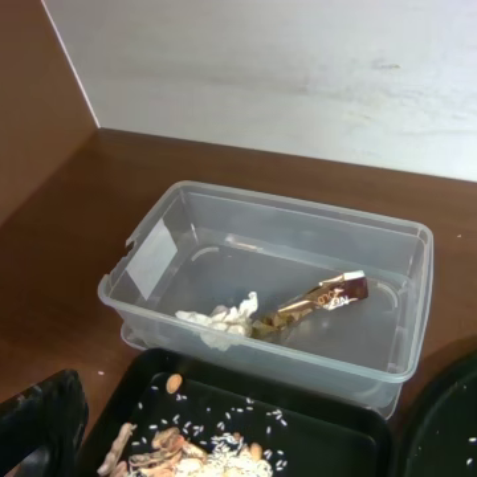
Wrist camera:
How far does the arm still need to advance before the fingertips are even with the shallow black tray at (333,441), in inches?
In the gripper's forward direction, the gap from the tips to the shallow black tray at (333,441) measures 8.6 in.
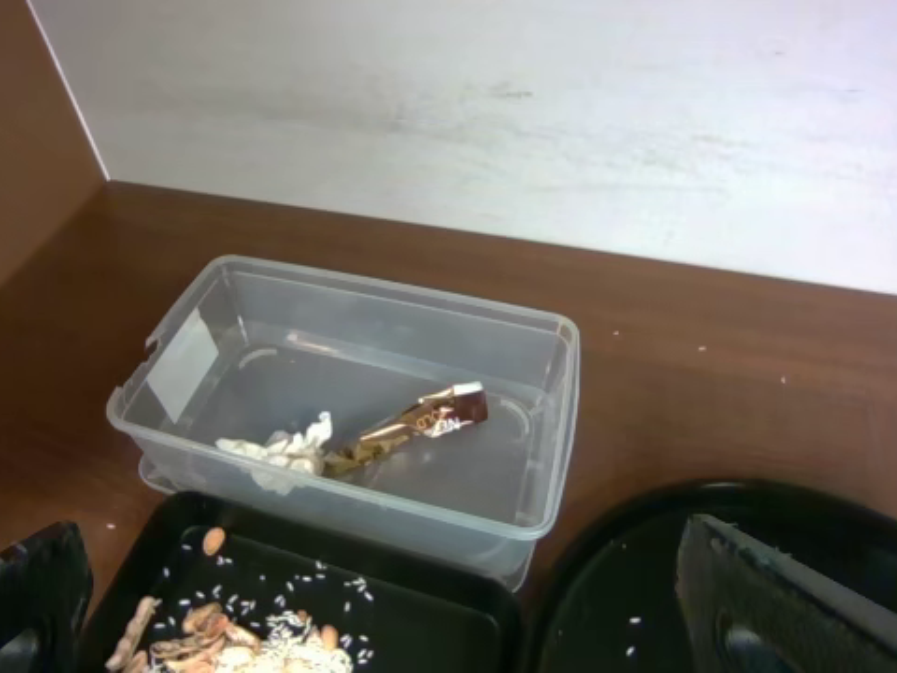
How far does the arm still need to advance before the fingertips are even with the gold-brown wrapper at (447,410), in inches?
In the gripper's forward direction, the gap from the tips to the gold-brown wrapper at (447,410) measures 13.9 in.
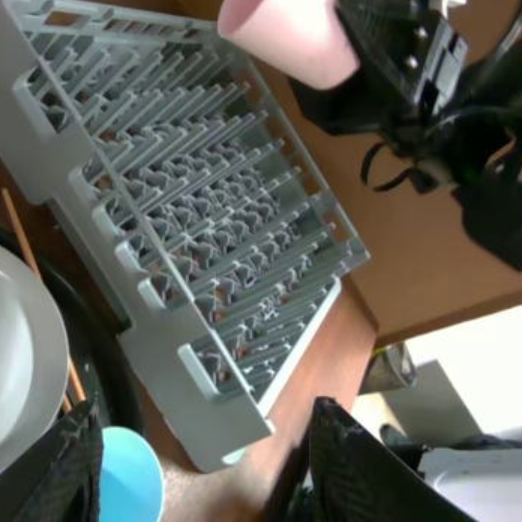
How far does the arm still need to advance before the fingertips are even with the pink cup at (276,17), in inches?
In the gripper's forward direction, the gap from the tips to the pink cup at (276,17) measures 9.1 in.
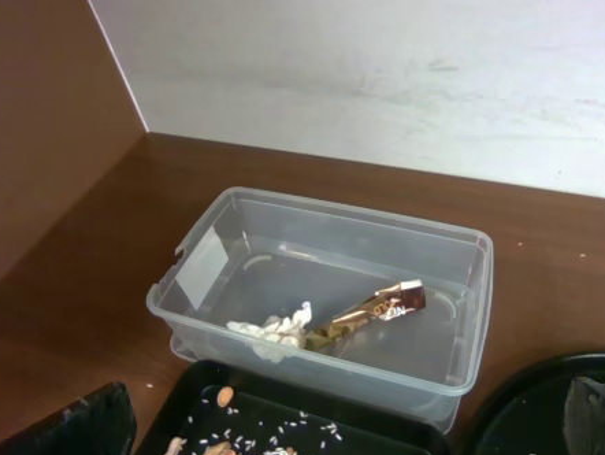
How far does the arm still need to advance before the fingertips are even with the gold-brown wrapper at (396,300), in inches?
In the gripper's forward direction, the gap from the tips to the gold-brown wrapper at (396,300) measures 13.8 in.
